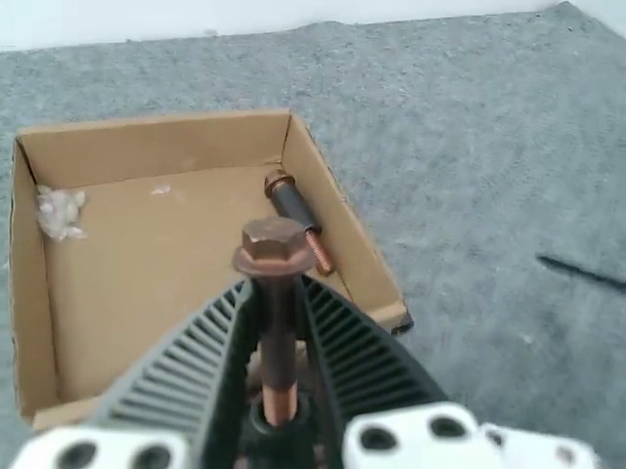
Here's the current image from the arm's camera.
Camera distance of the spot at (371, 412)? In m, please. Approximately 0.082 metres
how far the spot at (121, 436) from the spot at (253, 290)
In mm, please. Approximately 48 millimetres
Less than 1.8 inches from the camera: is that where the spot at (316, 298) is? No
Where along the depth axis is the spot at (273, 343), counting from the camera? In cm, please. Approximately 12.2 centimetres
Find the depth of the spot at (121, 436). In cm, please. Approximately 7.0 centimetres
